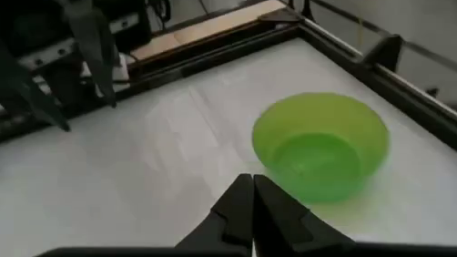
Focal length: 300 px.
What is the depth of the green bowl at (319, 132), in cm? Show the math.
Physical span ≈ 12.7 cm
Opposite edges: (279, 101), (362, 184)
Span in the image = √((362 - 279)² + (184 - 101)²) = 117 px
Distance from the camera = focal length · physical span / span in the image = 300 · 12.7 / 117 = 32.6 cm
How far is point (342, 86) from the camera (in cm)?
40.1
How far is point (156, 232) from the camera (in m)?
0.29
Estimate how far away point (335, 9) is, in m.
2.29
